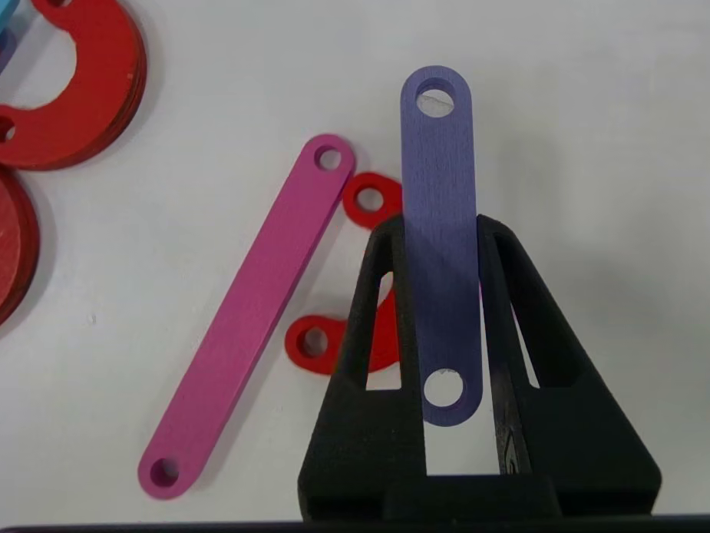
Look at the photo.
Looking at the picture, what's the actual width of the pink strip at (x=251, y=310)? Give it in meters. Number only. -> 0.020
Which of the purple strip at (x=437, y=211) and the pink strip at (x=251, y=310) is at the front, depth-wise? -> purple strip
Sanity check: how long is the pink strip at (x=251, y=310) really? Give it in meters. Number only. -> 0.130
